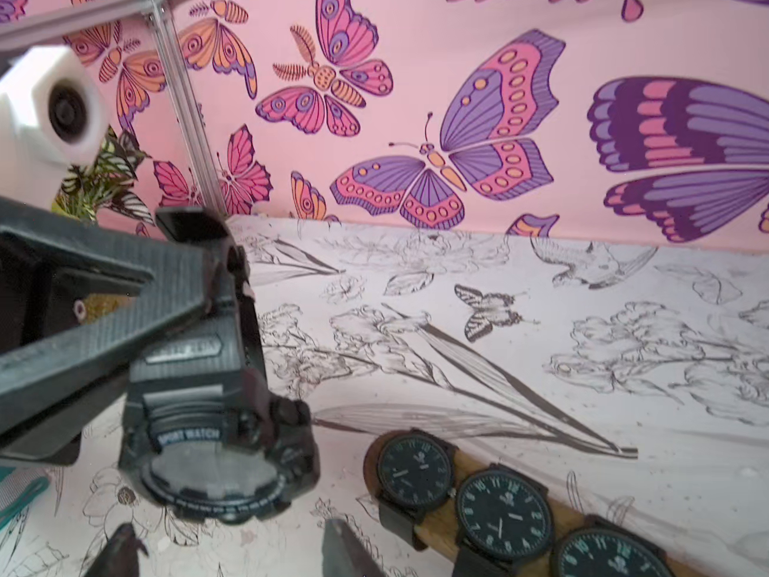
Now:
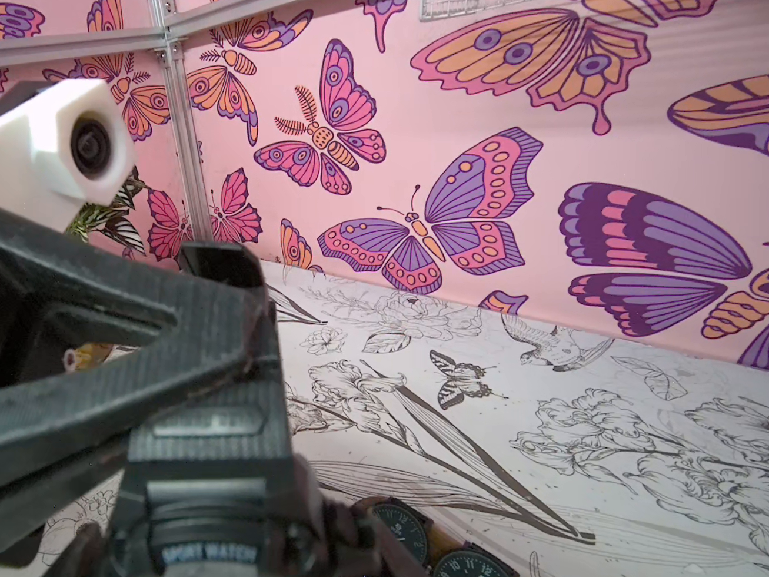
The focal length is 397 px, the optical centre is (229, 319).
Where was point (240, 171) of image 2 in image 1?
[244, 128]
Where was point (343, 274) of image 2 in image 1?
[360, 220]
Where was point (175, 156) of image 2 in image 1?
[177, 123]
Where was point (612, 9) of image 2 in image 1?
out of view
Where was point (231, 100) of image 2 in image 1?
[226, 54]
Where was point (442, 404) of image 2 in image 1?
[469, 337]
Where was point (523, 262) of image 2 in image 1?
[551, 179]
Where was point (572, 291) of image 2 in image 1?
[608, 202]
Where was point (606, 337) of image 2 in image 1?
[648, 246]
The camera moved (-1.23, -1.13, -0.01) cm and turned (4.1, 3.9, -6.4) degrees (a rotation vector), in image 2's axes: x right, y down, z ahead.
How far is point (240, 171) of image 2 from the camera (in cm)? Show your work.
In image 1: (244, 128)
Lens distortion: small, but non-square pixels can throw off triangulation
Depth ~ 78.3 cm
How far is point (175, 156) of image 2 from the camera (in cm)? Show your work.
In image 1: (177, 123)
Lens distortion: small, but non-square pixels can throw off triangulation
Depth ~ 82.8 cm
